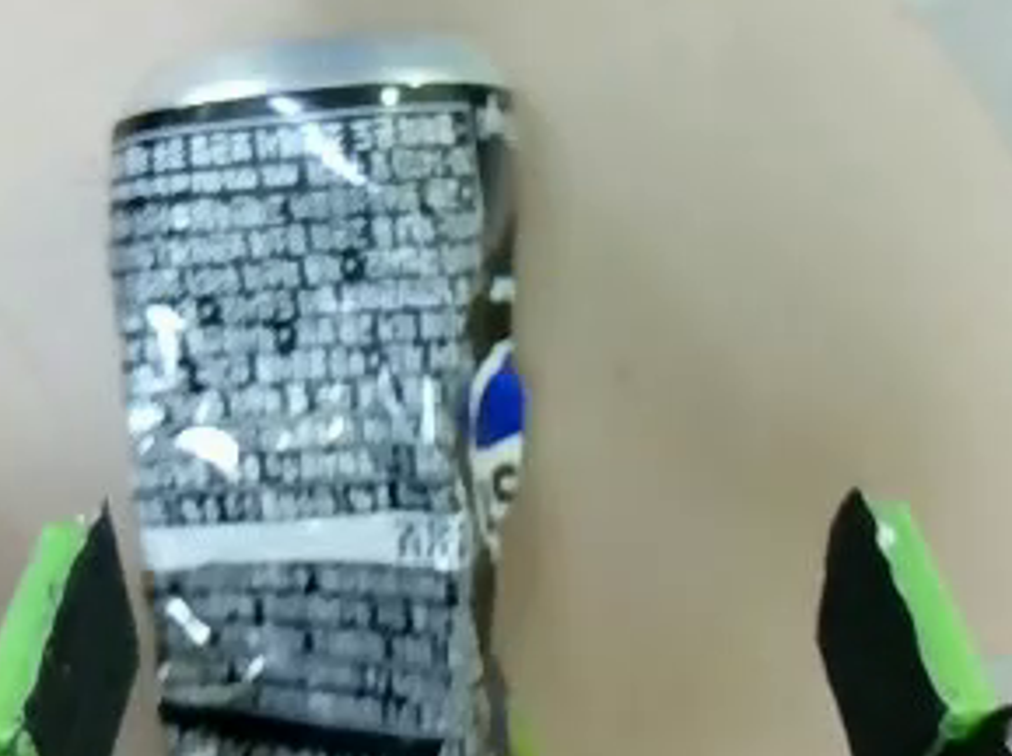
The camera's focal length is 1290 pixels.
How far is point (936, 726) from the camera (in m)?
0.097
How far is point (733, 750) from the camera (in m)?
0.189
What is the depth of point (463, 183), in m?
0.143
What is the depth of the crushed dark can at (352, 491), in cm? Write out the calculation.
True span ~ 4.4 cm
Opposite edges: (134, 501), (512, 484)
Span in pixels = sqrt((512 - 134)**2 + (501 - 484)**2) = 378 px
Depth = focal length * true span / span in pixels = 1290 * 4.4 / 378 = 15.0 cm
